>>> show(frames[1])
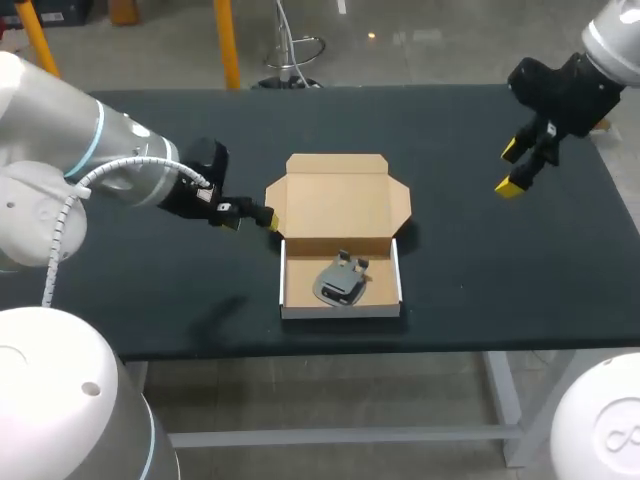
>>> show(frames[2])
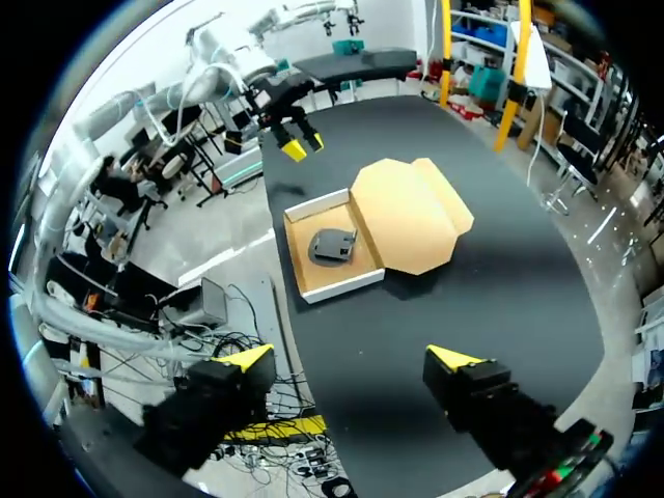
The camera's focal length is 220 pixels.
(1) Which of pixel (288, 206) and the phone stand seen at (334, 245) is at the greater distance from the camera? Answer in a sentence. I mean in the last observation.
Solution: That's pixel (288, 206).
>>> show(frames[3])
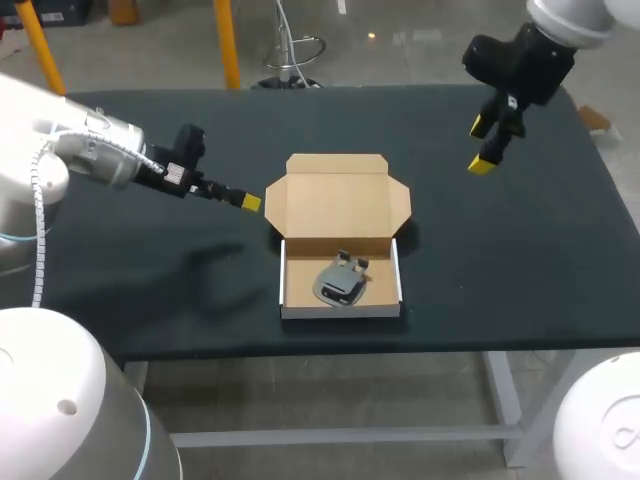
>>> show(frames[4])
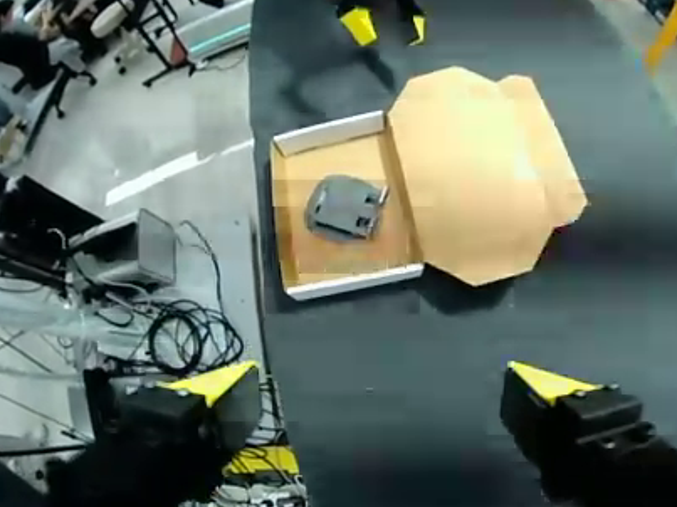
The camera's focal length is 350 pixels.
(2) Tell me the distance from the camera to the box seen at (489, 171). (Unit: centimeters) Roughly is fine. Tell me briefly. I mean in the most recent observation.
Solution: Estimated at 34 cm.
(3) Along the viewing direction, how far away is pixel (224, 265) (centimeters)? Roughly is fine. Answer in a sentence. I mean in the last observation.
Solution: Its depth is about 117 cm.
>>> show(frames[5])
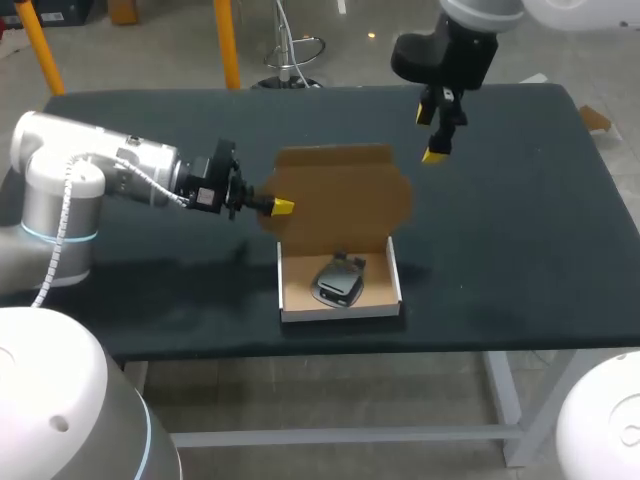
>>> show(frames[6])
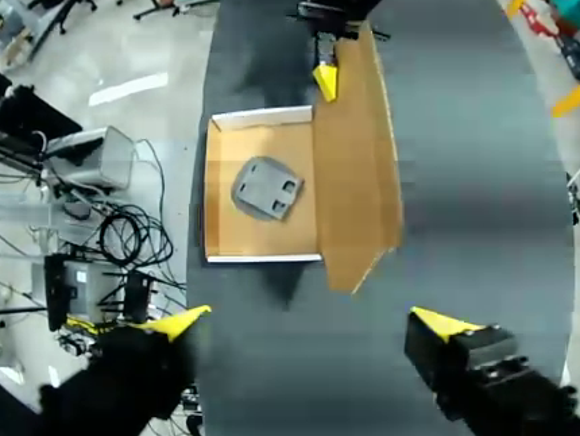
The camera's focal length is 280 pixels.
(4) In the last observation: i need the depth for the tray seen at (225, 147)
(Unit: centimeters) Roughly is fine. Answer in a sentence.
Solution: It's roughly 40 cm from the lens.
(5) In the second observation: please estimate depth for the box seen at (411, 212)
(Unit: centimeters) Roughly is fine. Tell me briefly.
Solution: Somewhere near 38 cm.
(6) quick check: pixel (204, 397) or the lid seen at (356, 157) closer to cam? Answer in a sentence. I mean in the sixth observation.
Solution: That's the lid seen at (356, 157).
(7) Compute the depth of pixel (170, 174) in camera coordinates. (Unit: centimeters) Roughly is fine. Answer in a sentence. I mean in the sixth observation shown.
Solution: It's 110 cm away.
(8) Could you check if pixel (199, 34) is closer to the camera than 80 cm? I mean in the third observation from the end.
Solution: No
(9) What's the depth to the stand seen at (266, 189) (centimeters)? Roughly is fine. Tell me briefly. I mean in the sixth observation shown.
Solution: Close to 37 cm.
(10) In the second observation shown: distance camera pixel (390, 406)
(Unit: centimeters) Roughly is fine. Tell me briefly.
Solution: About 30 cm from the camera.
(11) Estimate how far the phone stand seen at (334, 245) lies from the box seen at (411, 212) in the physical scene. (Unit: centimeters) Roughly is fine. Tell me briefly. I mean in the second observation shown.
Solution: Estimated: 16 cm.
